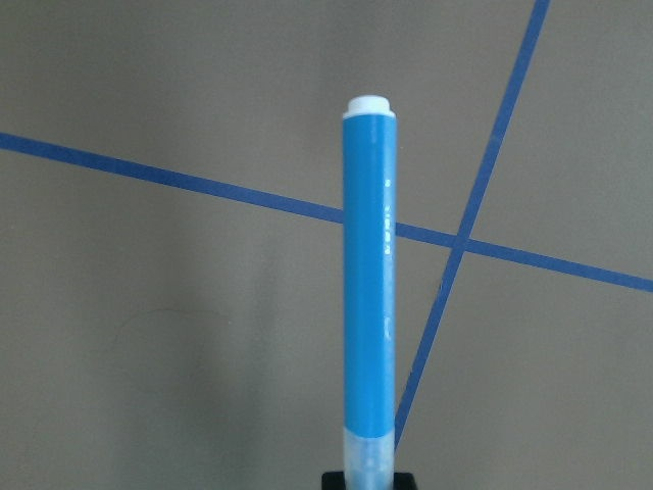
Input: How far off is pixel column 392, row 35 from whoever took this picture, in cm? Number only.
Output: 30.4
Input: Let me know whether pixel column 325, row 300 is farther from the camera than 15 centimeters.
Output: Yes.
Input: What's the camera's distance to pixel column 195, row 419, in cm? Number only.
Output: 36.7
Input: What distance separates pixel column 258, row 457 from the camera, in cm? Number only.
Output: 38.4
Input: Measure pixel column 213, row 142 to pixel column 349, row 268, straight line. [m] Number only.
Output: 0.209
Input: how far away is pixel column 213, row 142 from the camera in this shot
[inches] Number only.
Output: 12.2
